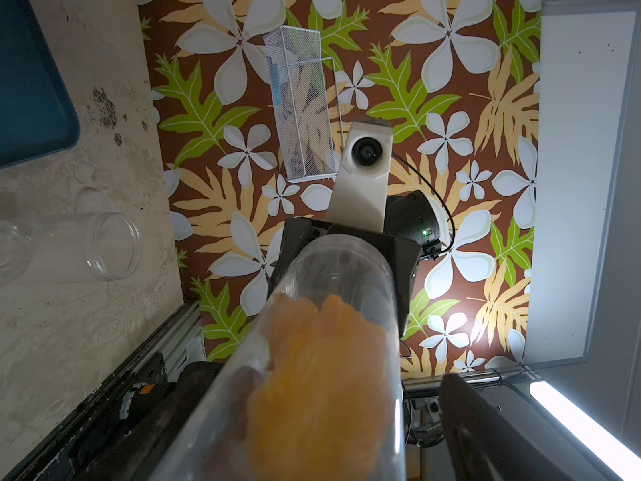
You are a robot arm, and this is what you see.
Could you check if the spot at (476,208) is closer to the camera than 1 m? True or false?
True
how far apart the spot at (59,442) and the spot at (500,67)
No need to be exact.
1.04 m
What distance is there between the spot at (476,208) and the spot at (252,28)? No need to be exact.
0.70 m
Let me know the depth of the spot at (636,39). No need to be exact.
0.68 m
